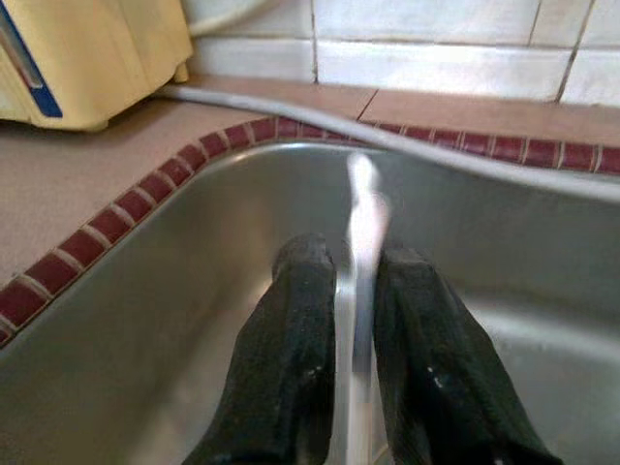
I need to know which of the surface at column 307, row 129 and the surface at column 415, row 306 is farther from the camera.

surface at column 307, row 129

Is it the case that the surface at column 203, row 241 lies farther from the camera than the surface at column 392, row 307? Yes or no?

yes

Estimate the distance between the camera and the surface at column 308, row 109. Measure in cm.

28.2

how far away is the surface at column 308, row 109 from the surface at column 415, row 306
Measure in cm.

23.9

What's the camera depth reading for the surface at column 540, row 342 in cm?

29.7

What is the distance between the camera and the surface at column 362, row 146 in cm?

26.6

